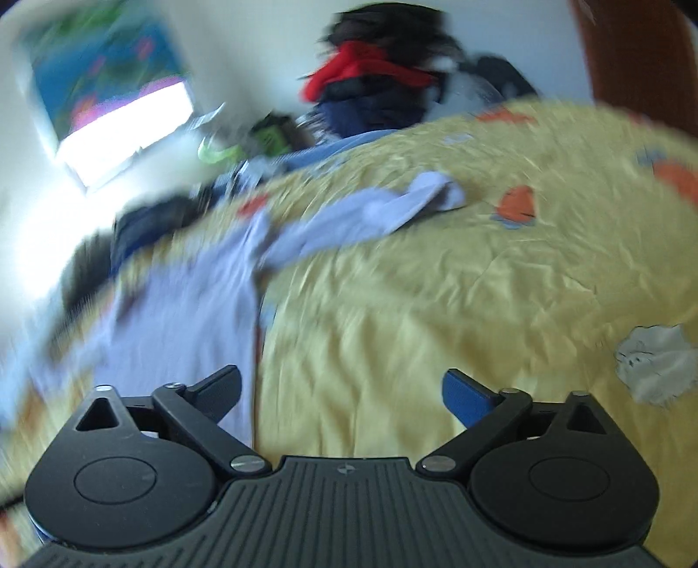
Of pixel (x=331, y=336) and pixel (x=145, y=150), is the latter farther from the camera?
Yes.
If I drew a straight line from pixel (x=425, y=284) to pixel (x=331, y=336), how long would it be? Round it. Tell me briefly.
The segment joining pixel (x=425, y=284) and pixel (x=331, y=336) has a length of 4 inches.
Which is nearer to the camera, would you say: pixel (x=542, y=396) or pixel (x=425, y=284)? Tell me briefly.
Of pixel (x=542, y=396) and pixel (x=425, y=284), the one in front from the camera's view is pixel (x=542, y=396).
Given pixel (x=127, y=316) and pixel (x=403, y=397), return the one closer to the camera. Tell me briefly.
Out of pixel (x=127, y=316) and pixel (x=403, y=397), closest to the camera is pixel (x=403, y=397).
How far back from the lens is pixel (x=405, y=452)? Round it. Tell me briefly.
From where the picture was taken, pixel (x=405, y=452) is about 7 inches away.
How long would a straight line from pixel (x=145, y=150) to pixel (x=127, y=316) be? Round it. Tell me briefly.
The distance from pixel (x=145, y=150) to pixel (x=127, y=316) is 79 inches.
